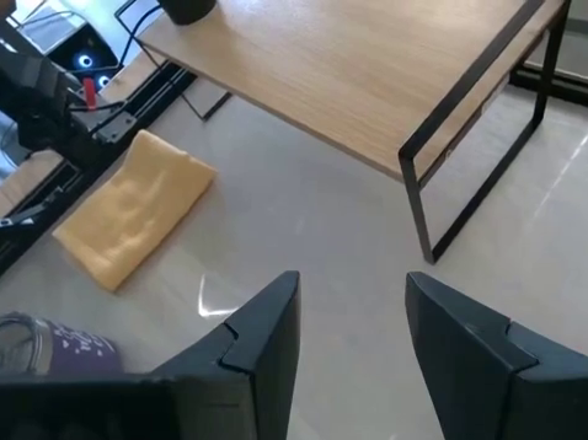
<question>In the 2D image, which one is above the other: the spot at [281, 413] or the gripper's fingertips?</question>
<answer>the gripper's fingertips</answer>
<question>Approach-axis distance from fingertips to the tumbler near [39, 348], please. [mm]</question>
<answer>195 mm</answer>
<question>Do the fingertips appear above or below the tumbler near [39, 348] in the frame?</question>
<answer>above</answer>
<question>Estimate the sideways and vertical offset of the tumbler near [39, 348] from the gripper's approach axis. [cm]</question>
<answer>left by 26.7 cm and down by 17.5 cm</answer>
